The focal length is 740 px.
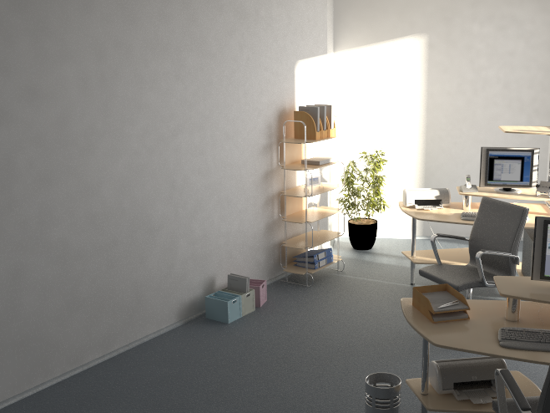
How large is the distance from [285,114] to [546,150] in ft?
10.4

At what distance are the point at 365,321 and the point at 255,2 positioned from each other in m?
2.92

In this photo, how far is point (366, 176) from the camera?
8041mm

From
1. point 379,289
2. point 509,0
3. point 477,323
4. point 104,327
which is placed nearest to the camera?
point 477,323

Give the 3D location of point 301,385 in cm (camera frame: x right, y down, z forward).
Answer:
(18, 122, 503)

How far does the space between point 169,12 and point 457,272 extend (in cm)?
296

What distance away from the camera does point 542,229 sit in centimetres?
413

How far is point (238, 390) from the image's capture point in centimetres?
498

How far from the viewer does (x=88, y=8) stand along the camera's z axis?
509cm

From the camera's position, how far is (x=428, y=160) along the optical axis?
844 cm

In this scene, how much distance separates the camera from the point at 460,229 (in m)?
8.55

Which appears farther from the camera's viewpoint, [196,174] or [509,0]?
[509,0]

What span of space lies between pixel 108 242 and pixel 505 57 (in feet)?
16.2

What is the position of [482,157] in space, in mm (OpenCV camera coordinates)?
(1920, -451, 6781)

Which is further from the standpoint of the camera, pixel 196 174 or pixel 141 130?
pixel 196 174

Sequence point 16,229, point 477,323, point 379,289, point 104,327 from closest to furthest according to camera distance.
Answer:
point 477,323 < point 16,229 < point 104,327 < point 379,289

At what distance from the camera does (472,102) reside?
822cm

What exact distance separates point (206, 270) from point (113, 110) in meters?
1.71

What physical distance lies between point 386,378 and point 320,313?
2.00 metres

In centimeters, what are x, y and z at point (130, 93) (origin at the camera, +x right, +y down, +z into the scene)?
(-105, -82, 548)

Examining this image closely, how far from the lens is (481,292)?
22.2 feet

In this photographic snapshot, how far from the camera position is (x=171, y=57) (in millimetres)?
5775
